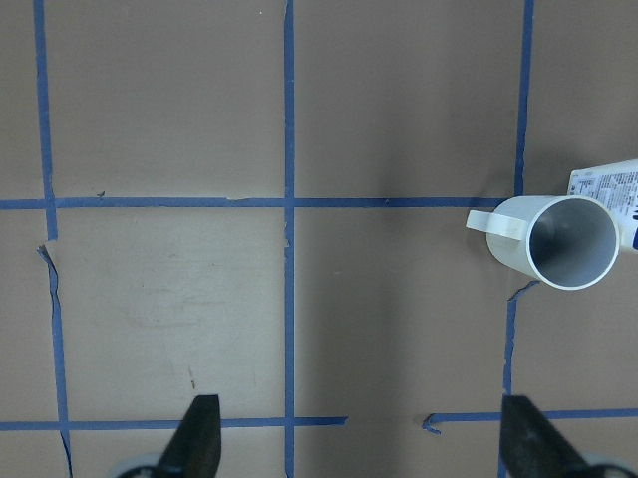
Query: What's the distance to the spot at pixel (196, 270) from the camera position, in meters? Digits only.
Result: 0.478
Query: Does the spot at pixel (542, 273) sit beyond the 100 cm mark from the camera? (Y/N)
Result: N
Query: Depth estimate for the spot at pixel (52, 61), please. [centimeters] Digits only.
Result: 44.7
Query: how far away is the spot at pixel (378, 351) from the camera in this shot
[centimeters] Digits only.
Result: 49.8
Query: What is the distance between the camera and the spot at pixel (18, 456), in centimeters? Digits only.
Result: 49.3
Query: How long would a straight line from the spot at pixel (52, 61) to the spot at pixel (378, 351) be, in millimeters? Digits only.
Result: 438
